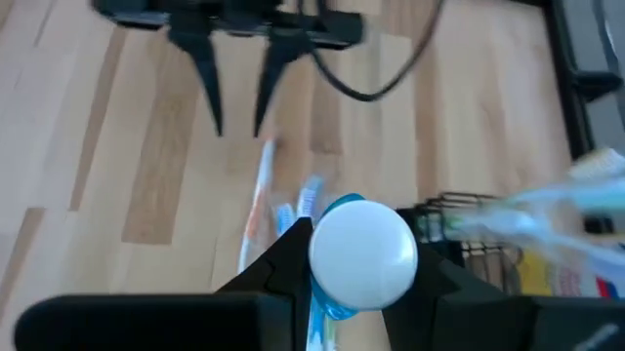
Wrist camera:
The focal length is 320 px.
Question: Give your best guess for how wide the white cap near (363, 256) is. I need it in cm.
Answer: 2.3 cm wide.

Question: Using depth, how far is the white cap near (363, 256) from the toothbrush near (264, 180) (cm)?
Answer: roughly 28.3 cm

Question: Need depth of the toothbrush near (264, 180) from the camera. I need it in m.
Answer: I'd say 0.342 m.

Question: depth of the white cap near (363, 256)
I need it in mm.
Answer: Maybe 67 mm.

